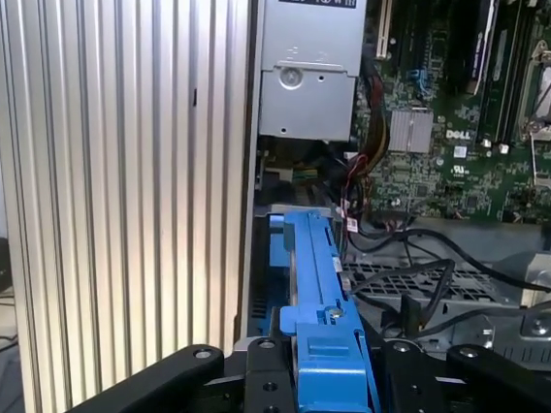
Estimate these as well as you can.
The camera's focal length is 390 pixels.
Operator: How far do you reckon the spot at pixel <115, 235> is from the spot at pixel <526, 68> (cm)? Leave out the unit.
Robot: 50.7
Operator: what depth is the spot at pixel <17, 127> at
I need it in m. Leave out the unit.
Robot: 0.475
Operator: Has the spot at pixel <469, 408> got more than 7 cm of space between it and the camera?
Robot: yep
